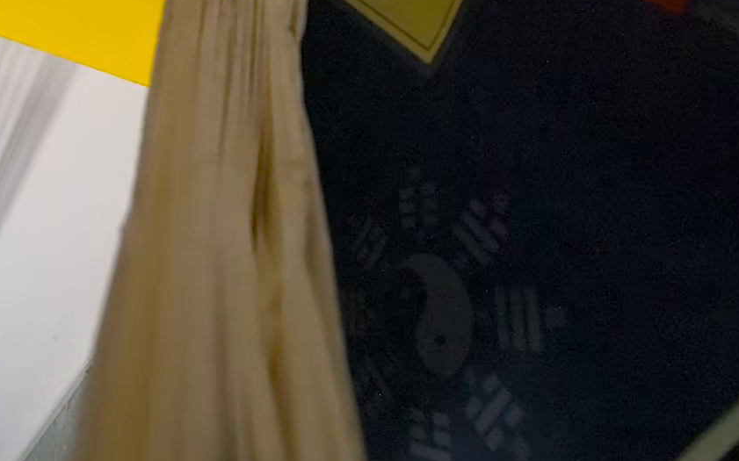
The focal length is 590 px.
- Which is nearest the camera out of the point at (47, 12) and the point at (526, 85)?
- The point at (526, 85), I think.
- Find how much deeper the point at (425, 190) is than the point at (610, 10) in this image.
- The point at (425, 190) is 3.0 cm farther back.
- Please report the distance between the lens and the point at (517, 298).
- Depth: 12.7 cm.
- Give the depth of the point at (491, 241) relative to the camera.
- Somewhere near 13.0 cm.
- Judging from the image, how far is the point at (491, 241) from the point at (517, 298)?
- Around 1.1 cm.
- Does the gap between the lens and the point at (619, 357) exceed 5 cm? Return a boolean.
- true
